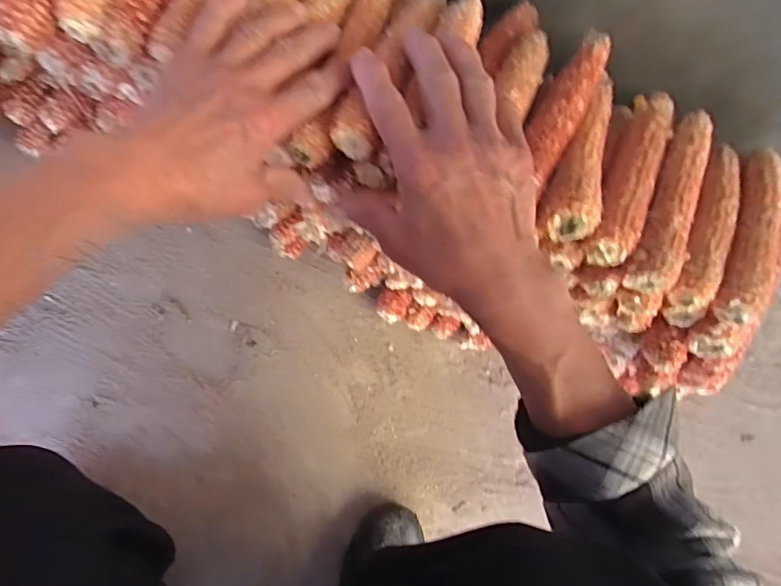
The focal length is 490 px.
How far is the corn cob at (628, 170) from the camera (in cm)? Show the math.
Edge pixels: (657, 93), (604, 268)
Physical size ≈ 12.1 cm
Apparent size = √((657 - 604)² + (268 - 93)²) = 183 px
Depth = focal length × physical size / apparent size = 490 × 12.1 / 183 = 32.4 cm
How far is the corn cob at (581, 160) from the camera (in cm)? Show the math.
Edge pixels: (604, 73), (581, 241)
Physical size ≈ 11.1 cm
Apparent size = √((604 - 581)² + (241 - 73)²) = 170 px
Depth = focal length × physical size / apparent size = 490 × 11.1 / 170 = 32.0 cm
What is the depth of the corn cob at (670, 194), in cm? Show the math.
Edge pixels: (704, 112), (642, 293)
Physical size ≈ 12.7 cm
Apparent size = √((704 - 642)² + (293 - 112)²) = 191 px
Depth = focal length × physical size / apparent size = 490 × 12.7 / 191 = 32.6 cm
